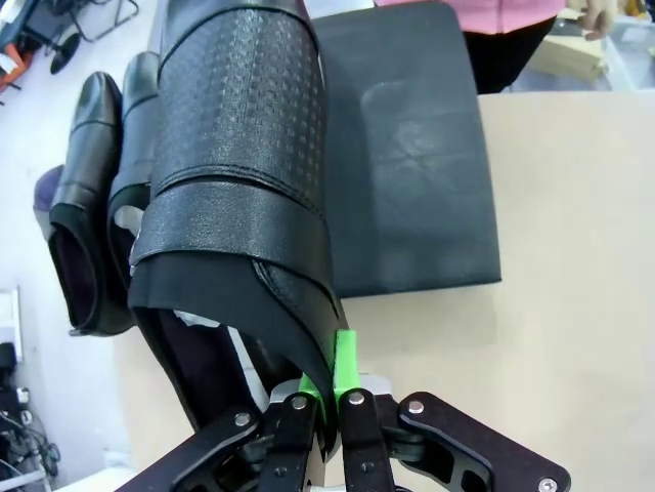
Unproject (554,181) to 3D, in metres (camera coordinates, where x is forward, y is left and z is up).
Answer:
(0.338, -0.238, 0.074)

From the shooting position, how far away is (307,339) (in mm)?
113

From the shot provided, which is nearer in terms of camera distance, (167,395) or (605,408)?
(605,408)

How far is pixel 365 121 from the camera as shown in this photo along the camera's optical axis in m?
0.294

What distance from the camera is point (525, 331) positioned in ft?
1.088

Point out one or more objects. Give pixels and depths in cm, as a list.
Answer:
- held shoe [241,175]: 11.4 cm

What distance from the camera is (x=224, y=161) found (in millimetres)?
114

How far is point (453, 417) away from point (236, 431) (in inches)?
2.34

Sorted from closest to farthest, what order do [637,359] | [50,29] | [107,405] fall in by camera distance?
[637,359], [107,405], [50,29]

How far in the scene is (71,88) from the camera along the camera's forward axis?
187.5cm

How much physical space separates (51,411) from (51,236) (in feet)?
7.339

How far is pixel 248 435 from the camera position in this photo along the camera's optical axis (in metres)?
0.091

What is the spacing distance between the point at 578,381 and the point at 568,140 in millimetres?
259

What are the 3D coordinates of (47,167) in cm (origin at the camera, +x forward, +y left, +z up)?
(184.2, 179.3, 53.7)

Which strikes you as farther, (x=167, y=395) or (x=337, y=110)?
(x=167, y=395)

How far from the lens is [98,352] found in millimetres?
1581

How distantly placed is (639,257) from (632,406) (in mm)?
166

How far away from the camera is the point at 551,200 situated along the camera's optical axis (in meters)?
0.338
